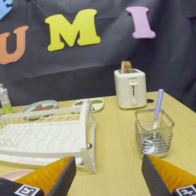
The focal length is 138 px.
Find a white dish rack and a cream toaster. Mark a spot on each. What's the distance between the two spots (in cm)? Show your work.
White dish rack: pixel (35, 137), depth ≈ 38.7 cm
Cream toaster: pixel (130, 88), depth ≈ 54.4 cm
Offset in the image plane ≈ 38.4 cm
Depth offset = 54.4 - 38.7 = 15.7 cm
Straight-line distance = √(offset in the image plane² + depth offset²) = √(38.4² + 15.7²) = 41.5 cm
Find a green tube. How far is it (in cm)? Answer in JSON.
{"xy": [5, 100], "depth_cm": 55.7}
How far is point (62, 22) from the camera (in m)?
0.686
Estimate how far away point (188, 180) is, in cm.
7.9
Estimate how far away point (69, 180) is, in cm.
11.0
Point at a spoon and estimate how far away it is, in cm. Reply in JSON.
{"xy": [157, 112], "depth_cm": 31.7}
